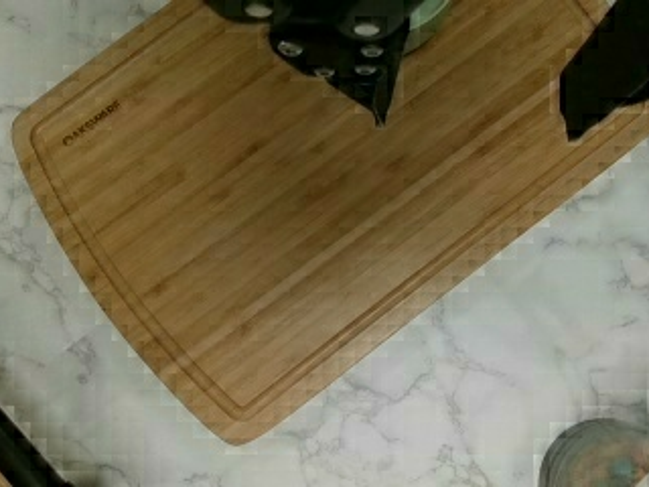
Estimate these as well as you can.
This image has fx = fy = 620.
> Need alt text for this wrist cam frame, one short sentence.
A wooden cutting board lies on a marble-patterned surface, with black gripper parts at the top of the frame.
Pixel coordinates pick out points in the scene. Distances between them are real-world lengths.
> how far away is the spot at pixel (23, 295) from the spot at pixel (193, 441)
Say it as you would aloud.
Sixteen centimetres.
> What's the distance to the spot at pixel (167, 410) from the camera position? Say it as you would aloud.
Forty-six centimetres.
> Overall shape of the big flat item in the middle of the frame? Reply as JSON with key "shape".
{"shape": "rectangle with rounded corners and a slightly curved end"}
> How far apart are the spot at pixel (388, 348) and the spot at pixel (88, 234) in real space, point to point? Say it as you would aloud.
Twenty-three centimetres.
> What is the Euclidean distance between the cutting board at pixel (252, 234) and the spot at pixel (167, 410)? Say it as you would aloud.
Fourteen centimetres.
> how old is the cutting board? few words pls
Can't tell from the photo.
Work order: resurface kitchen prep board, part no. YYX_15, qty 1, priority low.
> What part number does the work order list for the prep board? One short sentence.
The part number listed is YYX_15.
